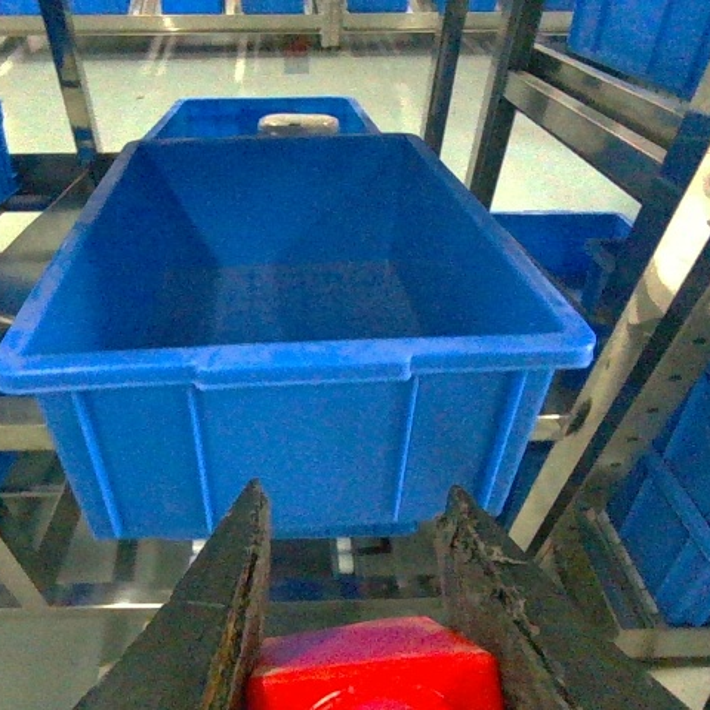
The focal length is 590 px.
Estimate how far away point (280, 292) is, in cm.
75.5
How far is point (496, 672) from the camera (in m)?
0.07
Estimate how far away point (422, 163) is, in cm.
66.6
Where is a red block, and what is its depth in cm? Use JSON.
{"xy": [377, 667], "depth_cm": 6.9}
